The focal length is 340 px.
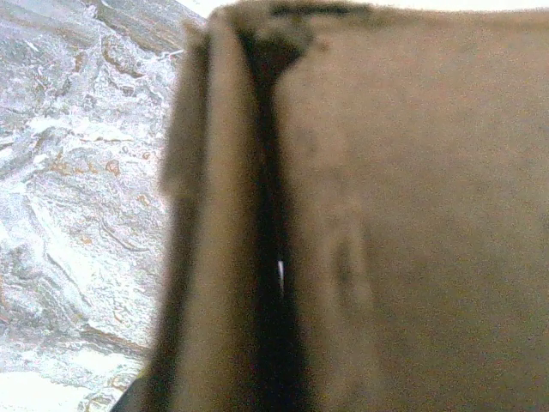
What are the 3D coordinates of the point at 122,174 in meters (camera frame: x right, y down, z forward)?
(-0.156, -0.032, 0.334)

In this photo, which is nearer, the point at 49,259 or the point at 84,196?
the point at 49,259

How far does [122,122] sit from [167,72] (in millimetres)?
81

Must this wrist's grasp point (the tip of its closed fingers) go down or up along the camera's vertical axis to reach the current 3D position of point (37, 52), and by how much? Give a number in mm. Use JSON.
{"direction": "up", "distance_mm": 184}

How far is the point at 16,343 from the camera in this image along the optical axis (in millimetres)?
272

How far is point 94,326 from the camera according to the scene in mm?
298

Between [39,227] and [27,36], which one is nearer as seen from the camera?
[39,227]

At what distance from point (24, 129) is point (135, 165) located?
0.10m

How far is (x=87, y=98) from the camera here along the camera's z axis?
13.16 inches

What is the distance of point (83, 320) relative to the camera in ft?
0.97

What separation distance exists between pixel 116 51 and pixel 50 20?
0.06m

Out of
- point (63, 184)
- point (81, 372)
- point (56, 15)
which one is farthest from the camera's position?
point (56, 15)

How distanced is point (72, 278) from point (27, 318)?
1.70 inches

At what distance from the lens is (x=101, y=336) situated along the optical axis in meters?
0.30

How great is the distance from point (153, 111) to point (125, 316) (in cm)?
21.1

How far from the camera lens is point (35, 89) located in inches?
12.43

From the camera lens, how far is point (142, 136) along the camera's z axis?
0.35 m

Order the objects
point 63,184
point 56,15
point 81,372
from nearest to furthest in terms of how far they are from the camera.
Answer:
point 81,372 → point 63,184 → point 56,15

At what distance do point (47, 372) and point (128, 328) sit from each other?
0.220ft

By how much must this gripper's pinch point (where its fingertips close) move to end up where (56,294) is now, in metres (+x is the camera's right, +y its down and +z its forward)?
(-0.195, 0.042, 0.197)

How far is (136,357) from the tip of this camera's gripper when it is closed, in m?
0.27

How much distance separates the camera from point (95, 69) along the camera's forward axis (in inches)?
13.53

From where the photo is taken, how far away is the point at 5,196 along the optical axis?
289 mm

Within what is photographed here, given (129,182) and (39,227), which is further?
(129,182)

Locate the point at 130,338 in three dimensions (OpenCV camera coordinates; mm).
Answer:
(-136, 122, 308)

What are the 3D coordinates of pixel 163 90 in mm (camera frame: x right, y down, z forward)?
(-128, -128, 371)
